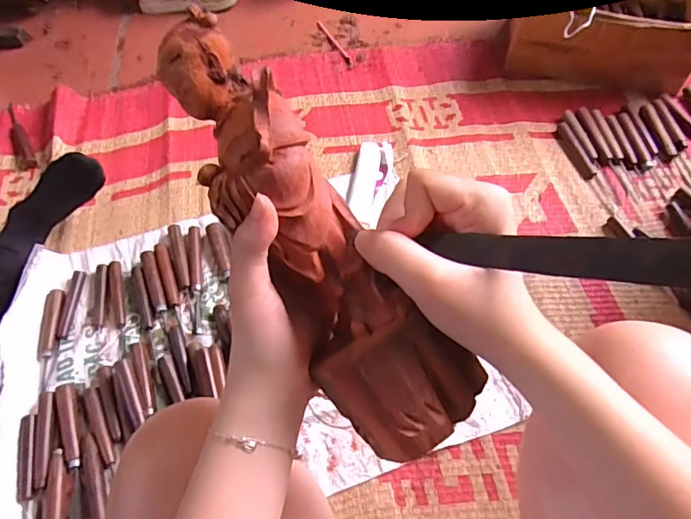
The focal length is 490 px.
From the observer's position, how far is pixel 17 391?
659mm

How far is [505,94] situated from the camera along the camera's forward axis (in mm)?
936

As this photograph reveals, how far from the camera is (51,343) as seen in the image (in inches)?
28.10

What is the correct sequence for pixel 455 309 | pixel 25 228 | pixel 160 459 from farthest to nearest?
pixel 25 228 > pixel 160 459 > pixel 455 309

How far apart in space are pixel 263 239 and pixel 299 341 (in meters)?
0.071

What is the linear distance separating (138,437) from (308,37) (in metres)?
0.955

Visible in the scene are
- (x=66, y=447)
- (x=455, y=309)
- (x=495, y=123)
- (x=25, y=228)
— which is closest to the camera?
(x=455, y=309)

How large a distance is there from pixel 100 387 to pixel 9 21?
0.943m

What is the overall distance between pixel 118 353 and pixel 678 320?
796mm

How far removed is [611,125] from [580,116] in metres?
0.053

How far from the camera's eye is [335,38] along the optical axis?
3.470 feet

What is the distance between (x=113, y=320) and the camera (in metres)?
0.734

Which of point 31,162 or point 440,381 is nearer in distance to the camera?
point 440,381

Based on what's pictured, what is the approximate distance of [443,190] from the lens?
234mm

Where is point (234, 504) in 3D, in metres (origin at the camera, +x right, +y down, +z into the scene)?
(-0.058, 0.128, 0.258)

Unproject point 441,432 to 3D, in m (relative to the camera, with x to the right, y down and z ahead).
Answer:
(0.050, 0.091, 0.259)

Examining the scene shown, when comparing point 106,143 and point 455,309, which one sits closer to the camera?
point 455,309

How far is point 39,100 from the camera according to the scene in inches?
40.01

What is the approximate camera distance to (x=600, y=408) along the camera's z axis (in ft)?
0.780

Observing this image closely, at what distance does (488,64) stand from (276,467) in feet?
3.014

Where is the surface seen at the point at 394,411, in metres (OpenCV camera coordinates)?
(0.025, 0.079, 0.255)

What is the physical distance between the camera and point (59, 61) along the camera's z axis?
42.91 inches

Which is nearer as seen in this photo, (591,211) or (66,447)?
(66,447)
